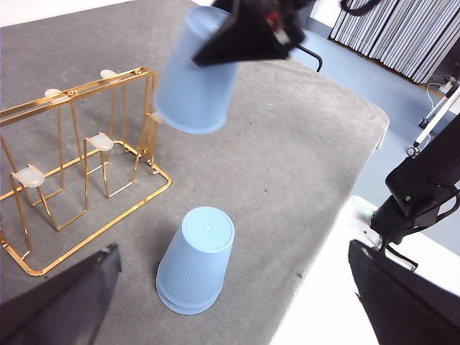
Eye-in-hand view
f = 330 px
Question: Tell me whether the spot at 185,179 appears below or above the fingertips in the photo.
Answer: Above.

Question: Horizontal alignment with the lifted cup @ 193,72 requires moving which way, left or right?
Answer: Left.

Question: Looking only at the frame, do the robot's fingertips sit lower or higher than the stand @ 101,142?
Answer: Lower.

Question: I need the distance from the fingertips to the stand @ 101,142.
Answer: 28.3 centimetres.

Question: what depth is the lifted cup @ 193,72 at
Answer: 30.5 centimetres.

